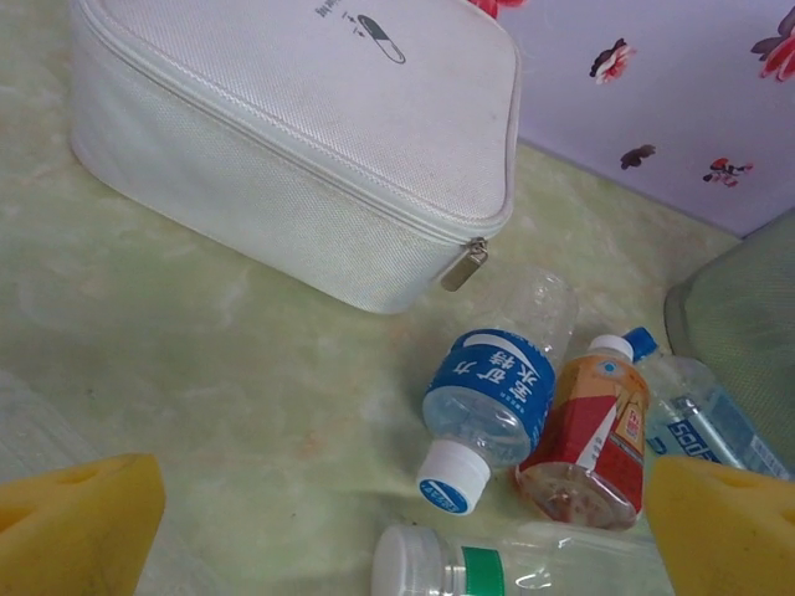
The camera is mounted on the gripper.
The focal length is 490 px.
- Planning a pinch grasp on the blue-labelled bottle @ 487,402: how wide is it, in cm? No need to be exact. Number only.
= 6
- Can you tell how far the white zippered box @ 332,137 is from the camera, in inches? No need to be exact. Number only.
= 9
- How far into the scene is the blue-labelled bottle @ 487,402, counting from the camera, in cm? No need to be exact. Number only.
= 23
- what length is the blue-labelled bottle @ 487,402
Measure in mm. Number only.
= 95
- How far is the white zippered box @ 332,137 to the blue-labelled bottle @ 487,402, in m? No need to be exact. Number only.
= 0.14
